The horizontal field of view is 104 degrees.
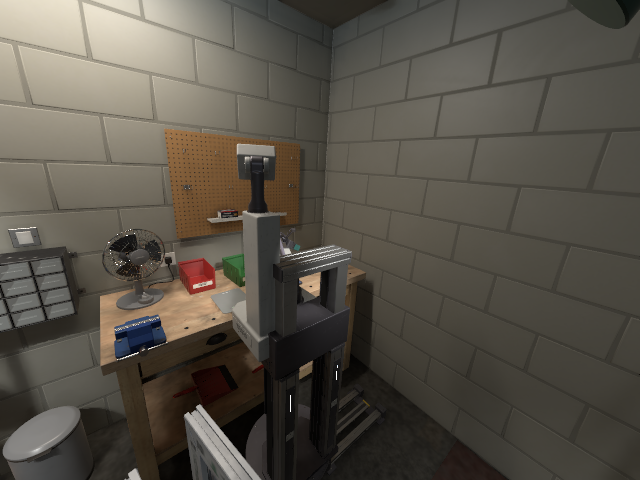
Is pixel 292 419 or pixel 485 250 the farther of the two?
pixel 485 250

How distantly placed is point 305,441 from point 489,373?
1.063 metres

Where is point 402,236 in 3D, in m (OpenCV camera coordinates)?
(0.554, -0.024, 1.682)

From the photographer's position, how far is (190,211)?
1.533 metres

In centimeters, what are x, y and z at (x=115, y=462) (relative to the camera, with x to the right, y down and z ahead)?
(-112.6, 122.5, 137.8)

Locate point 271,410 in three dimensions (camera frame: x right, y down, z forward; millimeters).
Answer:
(-194, 682, 1001)

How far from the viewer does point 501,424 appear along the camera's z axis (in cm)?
138.0

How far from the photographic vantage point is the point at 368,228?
6.220 ft

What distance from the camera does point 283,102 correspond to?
69.51 inches

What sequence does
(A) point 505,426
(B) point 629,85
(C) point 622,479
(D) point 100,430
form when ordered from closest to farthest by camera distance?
(B) point 629,85 < (C) point 622,479 < (A) point 505,426 < (D) point 100,430

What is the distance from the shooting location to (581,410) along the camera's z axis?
111.8 cm

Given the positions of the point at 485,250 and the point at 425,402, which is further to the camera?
the point at 425,402

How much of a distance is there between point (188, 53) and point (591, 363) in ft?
7.993

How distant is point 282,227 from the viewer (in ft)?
6.645

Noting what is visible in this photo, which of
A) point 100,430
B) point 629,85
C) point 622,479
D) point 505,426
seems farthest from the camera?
point 100,430

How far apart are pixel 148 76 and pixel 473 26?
1627 millimetres

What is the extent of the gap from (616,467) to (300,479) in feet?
4.428

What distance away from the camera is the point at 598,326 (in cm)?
103.8

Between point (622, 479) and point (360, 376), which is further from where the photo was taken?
point (360, 376)

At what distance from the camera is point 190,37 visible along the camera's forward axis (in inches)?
52.78

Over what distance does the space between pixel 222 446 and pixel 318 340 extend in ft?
1.935

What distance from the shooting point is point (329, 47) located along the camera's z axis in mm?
1890

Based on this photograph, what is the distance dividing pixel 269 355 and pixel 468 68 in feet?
5.282
